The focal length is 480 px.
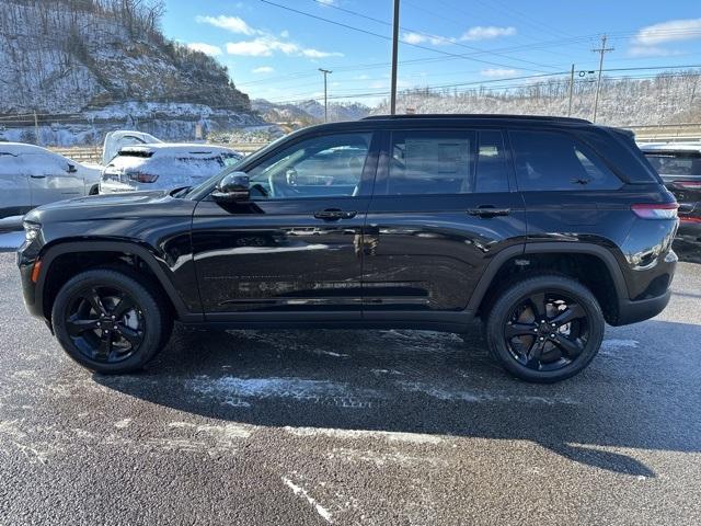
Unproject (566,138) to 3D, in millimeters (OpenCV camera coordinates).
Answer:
(1534, -882, 3432)

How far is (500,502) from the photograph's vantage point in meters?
2.36

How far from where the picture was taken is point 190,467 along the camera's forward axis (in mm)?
2604

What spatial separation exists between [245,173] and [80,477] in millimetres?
2043

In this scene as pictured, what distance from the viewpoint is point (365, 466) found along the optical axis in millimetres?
2623

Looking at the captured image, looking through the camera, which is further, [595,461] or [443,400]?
[443,400]

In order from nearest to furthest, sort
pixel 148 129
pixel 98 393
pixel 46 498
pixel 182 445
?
pixel 46 498 → pixel 182 445 → pixel 98 393 → pixel 148 129

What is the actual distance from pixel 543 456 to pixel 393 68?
1749cm

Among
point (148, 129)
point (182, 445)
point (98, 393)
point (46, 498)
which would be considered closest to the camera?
point (46, 498)

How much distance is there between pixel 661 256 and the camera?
3.38 metres

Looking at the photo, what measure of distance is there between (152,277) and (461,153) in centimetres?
240

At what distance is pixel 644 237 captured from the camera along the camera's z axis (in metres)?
3.31

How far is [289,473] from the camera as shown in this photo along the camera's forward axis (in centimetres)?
255

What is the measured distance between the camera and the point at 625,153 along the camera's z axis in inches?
134

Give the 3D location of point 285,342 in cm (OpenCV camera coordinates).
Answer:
(-57, 69, 422)

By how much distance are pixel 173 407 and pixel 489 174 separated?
8.70 ft

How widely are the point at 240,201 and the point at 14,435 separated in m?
1.95

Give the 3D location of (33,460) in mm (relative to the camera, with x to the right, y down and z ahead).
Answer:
(-1733, 1081, 2645)

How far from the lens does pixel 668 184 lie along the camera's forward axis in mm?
6789

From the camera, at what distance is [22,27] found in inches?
2852

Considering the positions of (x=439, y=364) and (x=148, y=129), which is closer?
(x=439, y=364)

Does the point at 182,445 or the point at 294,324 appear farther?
the point at 294,324

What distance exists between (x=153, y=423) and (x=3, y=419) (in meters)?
0.95
